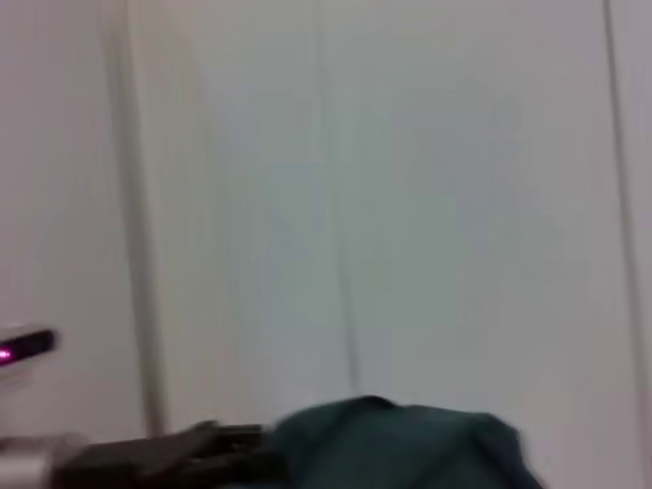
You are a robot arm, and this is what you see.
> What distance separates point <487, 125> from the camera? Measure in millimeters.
533 mm
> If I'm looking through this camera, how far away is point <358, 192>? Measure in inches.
26.8 in
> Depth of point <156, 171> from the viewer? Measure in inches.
43.7 in
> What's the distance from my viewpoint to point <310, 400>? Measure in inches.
32.1 in
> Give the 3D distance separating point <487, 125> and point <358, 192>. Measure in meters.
0.186 m
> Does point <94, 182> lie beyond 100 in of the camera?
no
